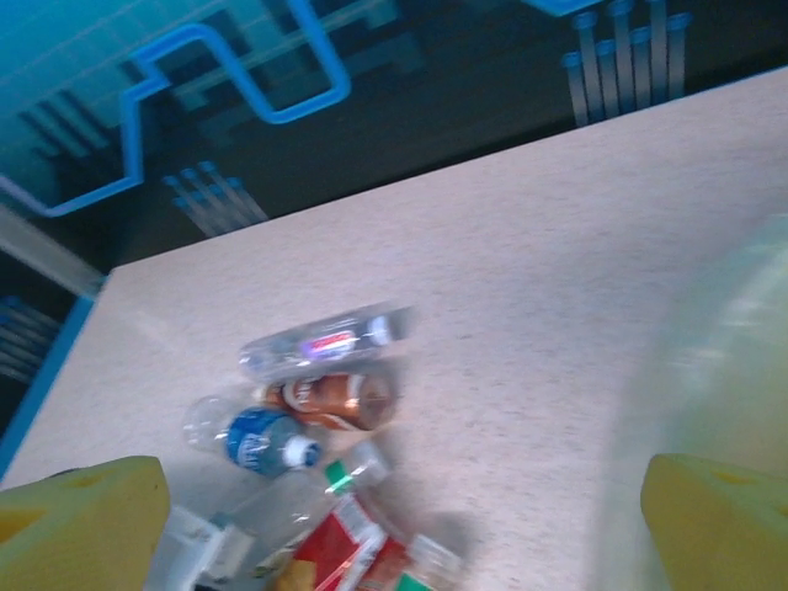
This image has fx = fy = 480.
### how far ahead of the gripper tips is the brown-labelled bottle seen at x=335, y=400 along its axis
298 mm.

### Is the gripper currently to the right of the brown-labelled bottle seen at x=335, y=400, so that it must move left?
Yep.

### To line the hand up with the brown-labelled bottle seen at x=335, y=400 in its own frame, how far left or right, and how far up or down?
60 mm left, 214 mm down.

